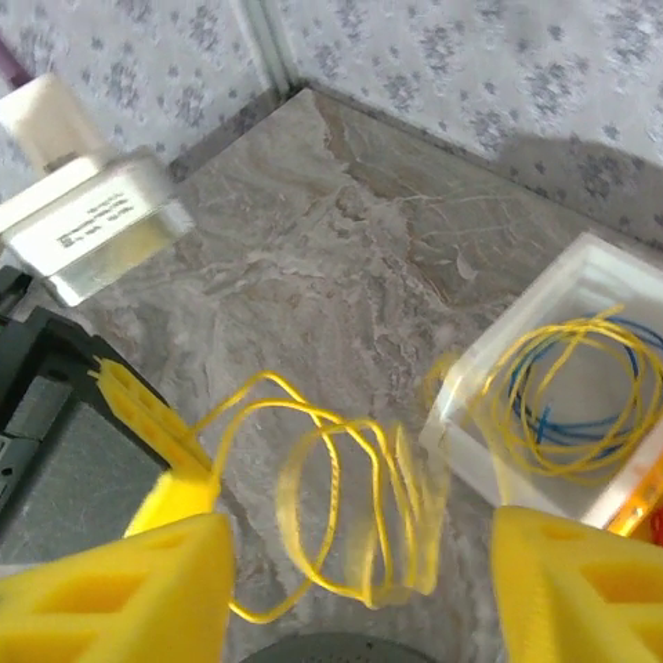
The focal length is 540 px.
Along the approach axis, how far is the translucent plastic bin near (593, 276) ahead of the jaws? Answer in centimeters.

29.4

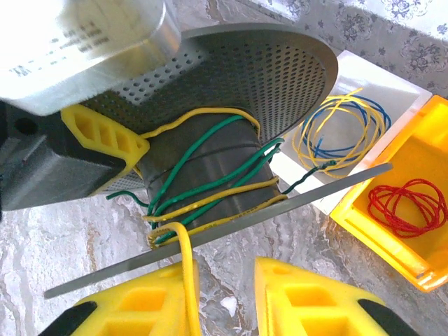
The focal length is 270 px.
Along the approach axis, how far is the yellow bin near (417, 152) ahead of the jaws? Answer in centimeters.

26.8

